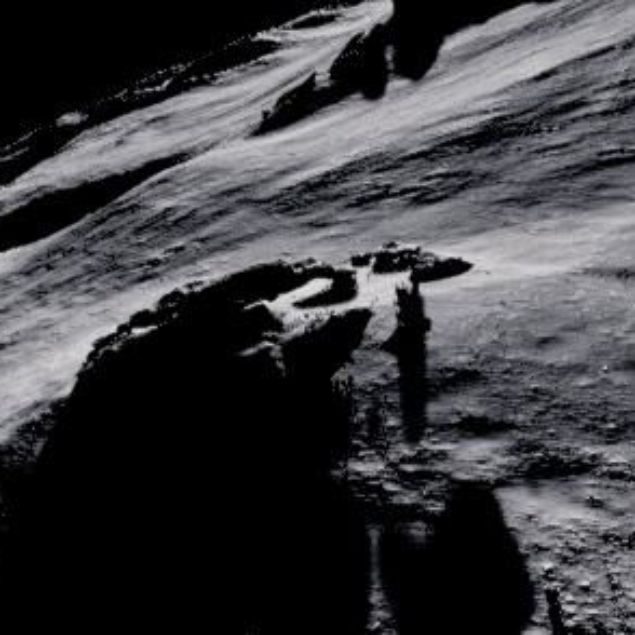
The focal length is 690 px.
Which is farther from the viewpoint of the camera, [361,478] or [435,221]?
[435,221]

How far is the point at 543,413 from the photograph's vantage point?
28.9 feet

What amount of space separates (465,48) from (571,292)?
109ft

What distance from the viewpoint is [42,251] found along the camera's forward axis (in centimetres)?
3544

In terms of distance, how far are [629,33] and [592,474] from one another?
73.4ft

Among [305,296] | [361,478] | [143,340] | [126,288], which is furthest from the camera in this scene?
[126,288]

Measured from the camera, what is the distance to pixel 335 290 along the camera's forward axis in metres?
13.4

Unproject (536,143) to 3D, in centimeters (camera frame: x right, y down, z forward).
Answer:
(538, -433, 1823)

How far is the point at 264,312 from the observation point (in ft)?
37.6

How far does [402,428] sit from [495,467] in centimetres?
139

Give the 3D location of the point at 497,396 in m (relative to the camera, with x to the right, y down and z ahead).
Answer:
(2.29, 1.04, 9.24)

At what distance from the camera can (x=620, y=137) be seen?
16553 mm

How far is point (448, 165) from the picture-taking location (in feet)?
63.4

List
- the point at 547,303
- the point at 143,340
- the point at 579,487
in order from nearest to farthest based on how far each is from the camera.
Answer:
the point at 579,487 → the point at 547,303 → the point at 143,340

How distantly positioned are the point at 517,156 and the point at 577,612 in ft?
45.5

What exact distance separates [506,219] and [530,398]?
6.63m

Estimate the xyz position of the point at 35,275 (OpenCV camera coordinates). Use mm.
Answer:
(-13057, -1937, 30671)

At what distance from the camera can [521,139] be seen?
19.0m

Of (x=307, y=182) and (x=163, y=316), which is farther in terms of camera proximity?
(x=307, y=182)

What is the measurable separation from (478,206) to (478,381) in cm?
730

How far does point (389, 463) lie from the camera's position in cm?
838

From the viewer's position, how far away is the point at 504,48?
116ft

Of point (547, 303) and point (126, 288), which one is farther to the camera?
point (126, 288)
